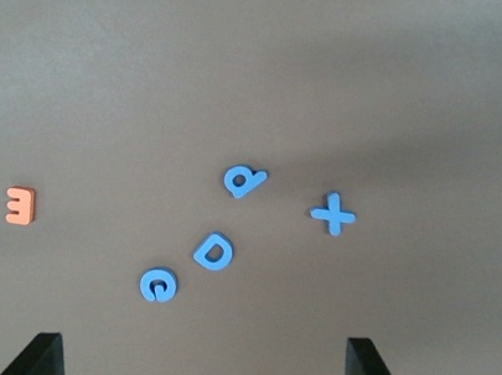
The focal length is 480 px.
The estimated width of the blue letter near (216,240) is 3.3 centimeters.
